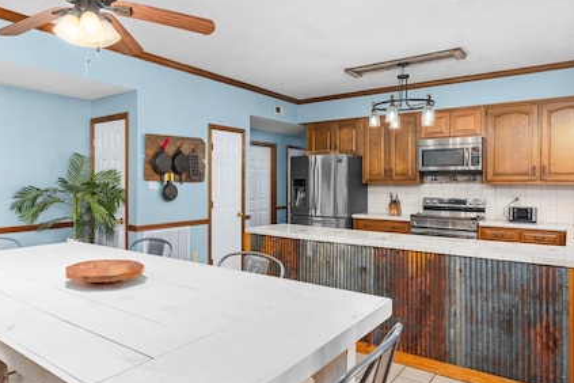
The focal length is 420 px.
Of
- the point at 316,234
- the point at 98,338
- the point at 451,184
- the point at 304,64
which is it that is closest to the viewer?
the point at 98,338

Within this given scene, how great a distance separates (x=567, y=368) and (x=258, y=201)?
14.9 feet

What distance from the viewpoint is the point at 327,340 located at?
3.96 ft

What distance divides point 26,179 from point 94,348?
3.47 metres

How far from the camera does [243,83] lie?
5.14 meters

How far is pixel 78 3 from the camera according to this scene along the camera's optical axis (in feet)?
5.81

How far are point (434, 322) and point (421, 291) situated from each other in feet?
0.73

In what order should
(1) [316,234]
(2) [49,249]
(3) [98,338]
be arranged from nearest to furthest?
1. (3) [98,338]
2. (2) [49,249]
3. (1) [316,234]

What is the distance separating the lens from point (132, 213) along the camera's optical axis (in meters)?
4.00

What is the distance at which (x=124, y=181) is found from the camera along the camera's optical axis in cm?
408

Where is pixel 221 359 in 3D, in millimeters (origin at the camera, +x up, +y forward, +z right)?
(-430, 1045, -170)

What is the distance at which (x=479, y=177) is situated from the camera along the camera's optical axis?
526cm

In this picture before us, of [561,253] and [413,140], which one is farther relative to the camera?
[413,140]

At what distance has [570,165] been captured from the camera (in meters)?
4.68

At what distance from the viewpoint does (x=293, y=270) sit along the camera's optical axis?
3525mm

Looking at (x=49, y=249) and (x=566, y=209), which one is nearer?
(x=49, y=249)

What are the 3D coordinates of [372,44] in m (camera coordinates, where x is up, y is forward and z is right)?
(1.30, 3.82, 0.73)

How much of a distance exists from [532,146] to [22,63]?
198 inches

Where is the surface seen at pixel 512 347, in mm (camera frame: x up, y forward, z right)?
(-956, 2744, 1358)

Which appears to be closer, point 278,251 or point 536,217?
point 278,251

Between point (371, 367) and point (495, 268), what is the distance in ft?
6.53

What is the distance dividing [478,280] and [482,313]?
8.2 inches

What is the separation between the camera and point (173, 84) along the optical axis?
429cm
